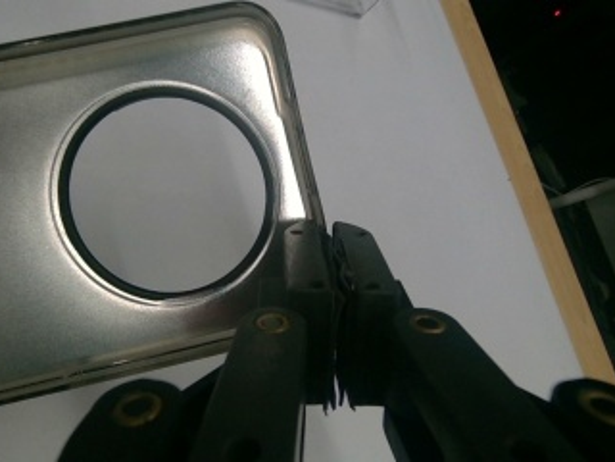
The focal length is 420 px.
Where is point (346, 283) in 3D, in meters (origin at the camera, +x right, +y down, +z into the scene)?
(0.007, 0.010, 0.076)

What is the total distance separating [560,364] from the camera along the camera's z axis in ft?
1.07

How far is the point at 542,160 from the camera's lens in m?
1.88

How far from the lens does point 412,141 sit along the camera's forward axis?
0.984ft

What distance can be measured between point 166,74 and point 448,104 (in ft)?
0.97

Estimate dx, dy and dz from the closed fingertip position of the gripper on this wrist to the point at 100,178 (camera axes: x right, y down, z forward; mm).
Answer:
(-91, -29, 59)

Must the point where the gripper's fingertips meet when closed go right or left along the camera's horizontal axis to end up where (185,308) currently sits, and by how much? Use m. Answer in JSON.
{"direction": "left", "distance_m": 0.032}

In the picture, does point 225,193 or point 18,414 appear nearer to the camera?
point 18,414

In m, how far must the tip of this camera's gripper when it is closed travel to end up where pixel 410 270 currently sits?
0.16

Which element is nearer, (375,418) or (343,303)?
(343,303)

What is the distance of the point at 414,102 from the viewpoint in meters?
0.31

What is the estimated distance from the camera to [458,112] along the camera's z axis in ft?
1.12

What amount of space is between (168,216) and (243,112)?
0.11 m

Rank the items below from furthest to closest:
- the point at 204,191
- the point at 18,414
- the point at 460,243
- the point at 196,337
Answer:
the point at 460,243
the point at 204,191
the point at 18,414
the point at 196,337

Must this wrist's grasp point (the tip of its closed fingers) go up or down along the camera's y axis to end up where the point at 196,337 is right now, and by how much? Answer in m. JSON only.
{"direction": "down", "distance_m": 0.018}

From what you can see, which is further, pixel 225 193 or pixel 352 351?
pixel 225 193

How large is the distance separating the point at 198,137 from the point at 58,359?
13.5 centimetres

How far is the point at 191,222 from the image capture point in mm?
189

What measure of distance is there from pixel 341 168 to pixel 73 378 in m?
0.19

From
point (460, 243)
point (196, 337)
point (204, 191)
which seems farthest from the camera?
point (460, 243)

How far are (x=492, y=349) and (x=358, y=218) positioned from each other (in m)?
0.13

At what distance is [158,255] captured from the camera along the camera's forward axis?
0.580ft

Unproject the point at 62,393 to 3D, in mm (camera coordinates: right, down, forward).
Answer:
(-87, 58, 144)

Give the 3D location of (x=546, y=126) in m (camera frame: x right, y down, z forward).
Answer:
(1.040, -0.456, 1.855)

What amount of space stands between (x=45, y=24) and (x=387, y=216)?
20.3cm

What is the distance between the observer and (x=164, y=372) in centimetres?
16.8

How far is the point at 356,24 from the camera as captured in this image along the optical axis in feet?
0.99
